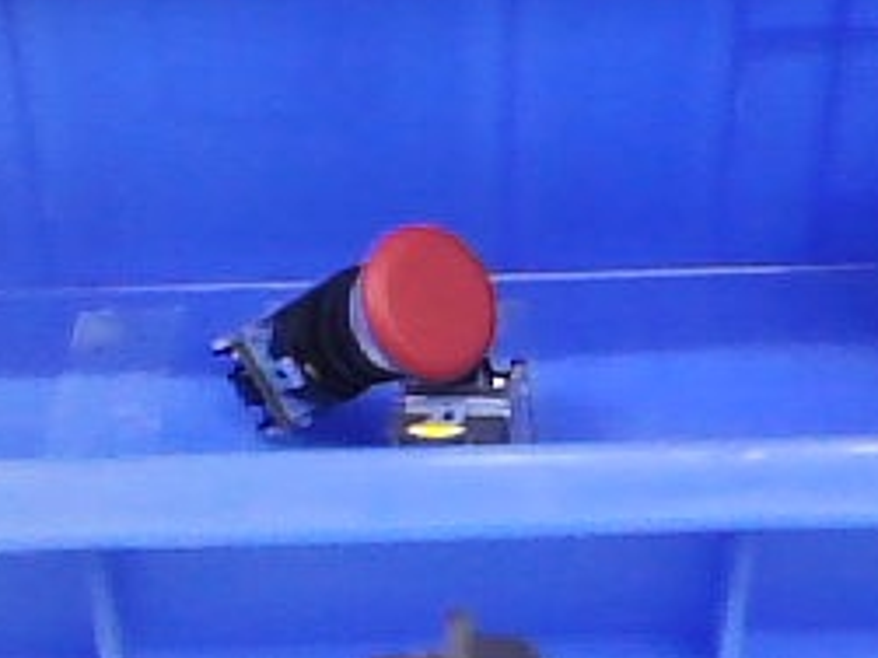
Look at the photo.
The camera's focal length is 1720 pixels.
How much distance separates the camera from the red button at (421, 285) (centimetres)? 40.6 cm.
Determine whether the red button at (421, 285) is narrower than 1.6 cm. No.
